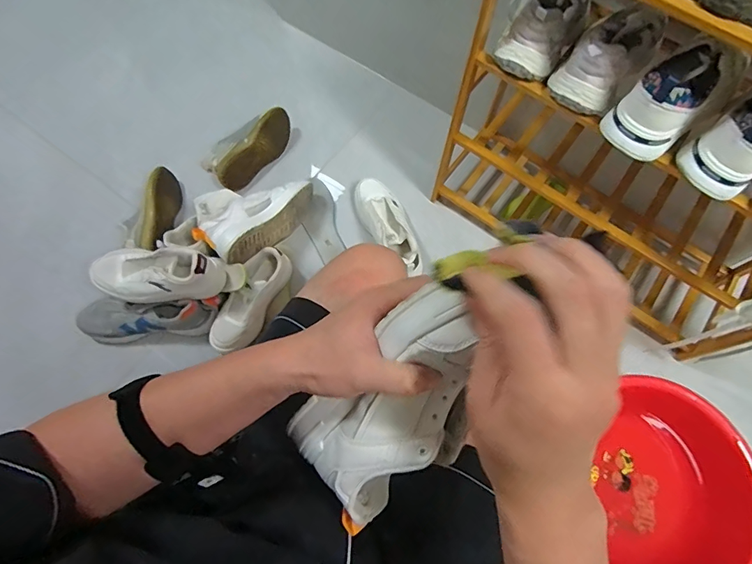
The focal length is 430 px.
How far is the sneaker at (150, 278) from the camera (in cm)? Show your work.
Edges: (89, 277), (228, 273)
Real size parallel to the image plane ≈ 27.6 cm
Apparent size = √((228 - 89)² + (277 - 273)²) = 139 px
Distance = focal length · real size / apparent size = 430 · 27.6 / 139 = 85.4 cm
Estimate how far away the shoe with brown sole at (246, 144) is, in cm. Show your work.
Edges: (216, 178), (288, 114)
Real size parallel to the image plane ≈ 24.5 cm
Apparent size = √((288 - 216)² + (178 - 114)²) = 96 px
Distance = focal length · real size / apparent size = 430 · 24.5 / 96 = 109.7 cm
